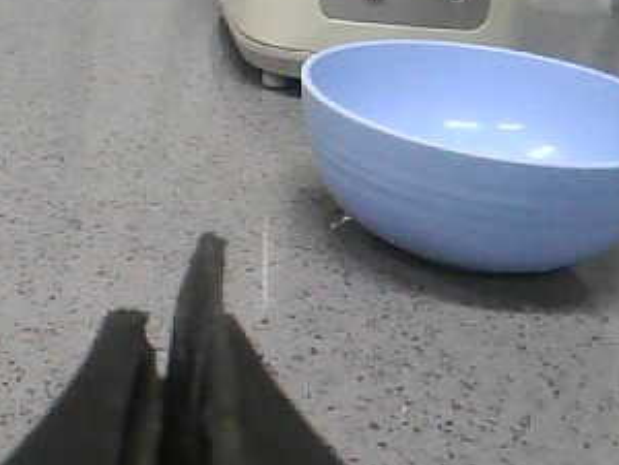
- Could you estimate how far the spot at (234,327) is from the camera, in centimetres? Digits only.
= 11.1
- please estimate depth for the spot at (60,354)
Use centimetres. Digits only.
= 28.3
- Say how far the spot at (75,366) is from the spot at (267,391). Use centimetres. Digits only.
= 19.5
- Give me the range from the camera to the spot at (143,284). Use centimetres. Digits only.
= 32.5
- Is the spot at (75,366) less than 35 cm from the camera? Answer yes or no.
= yes
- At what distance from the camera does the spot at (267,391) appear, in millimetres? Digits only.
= 95
